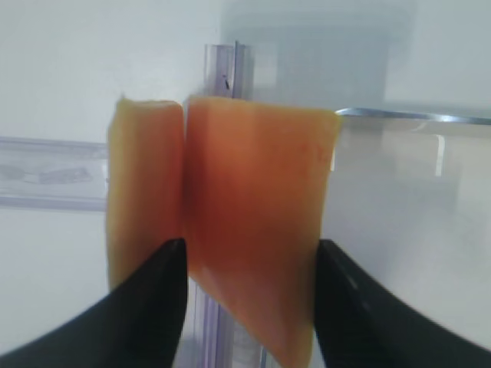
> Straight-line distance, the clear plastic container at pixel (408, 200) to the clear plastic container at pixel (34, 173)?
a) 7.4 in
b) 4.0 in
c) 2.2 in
a
